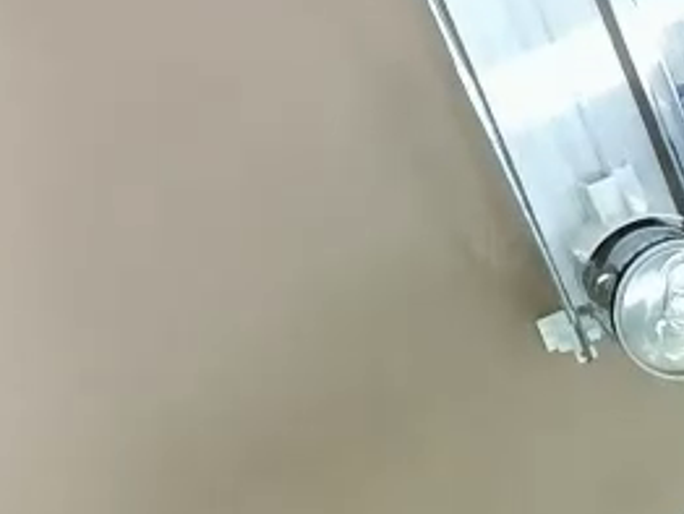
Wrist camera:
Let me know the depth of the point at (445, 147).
about 17.6 inches
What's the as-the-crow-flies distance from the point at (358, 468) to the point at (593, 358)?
about 5.2 inches
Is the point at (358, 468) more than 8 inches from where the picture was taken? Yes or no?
yes
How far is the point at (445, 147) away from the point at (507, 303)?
about 3.2 inches
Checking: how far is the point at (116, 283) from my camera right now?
about 18.8 inches
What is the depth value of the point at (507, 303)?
about 18.0 inches
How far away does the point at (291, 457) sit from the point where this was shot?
about 19.0 inches
